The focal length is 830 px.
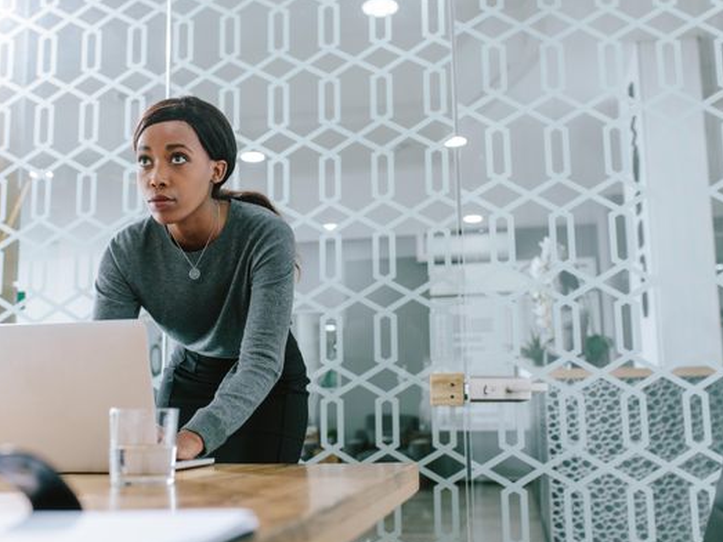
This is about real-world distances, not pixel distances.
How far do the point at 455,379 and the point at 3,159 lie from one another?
6.03 feet

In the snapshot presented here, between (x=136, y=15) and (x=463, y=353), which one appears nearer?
(x=463, y=353)

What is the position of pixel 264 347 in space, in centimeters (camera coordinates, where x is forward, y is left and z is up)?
(158, 19, -15)

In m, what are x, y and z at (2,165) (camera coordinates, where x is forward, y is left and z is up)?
(3.01, 1.33, 0.39)

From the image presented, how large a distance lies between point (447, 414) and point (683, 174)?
101 centimetres

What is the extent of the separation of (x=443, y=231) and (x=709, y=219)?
779 millimetres

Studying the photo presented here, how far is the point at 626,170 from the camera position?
2.57 m

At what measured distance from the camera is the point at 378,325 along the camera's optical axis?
2601 millimetres

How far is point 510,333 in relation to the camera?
2.53m

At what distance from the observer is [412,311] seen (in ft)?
8.49

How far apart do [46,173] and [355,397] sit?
1404 mm

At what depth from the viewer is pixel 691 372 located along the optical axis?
8.00 feet

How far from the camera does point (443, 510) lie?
8.13ft

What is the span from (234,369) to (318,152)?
44.5 inches

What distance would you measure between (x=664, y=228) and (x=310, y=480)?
72.1 inches

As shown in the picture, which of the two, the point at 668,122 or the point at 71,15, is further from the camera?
the point at 71,15

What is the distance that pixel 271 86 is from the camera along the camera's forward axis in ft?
9.26

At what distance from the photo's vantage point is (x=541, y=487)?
2.46 metres

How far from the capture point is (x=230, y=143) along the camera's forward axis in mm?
1996

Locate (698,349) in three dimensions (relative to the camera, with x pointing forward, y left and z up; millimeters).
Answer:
(2441, -972, -226)

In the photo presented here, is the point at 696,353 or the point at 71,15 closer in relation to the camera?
the point at 696,353
